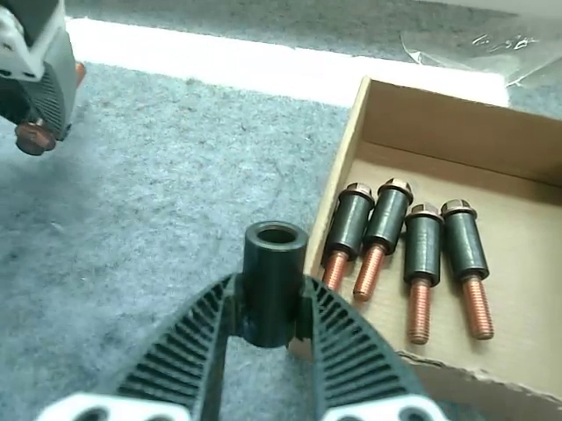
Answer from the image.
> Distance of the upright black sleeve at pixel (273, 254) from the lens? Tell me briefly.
The distance between the lens and the upright black sleeve at pixel (273, 254) is 110 mm.
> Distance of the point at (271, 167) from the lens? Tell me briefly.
The distance between the lens and the point at (271, 167) is 254 mm.
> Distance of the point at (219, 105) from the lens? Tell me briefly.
The distance between the lens and the point at (219, 105) is 287 mm.
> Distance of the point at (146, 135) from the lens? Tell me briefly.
The distance between the lens and the point at (146, 135) is 266 mm.
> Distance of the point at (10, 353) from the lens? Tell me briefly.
The distance between the lens and the point at (10, 353) is 180 mm.
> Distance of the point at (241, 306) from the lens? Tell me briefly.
The distance between the lens and the point at (241, 306) is 118 mm.
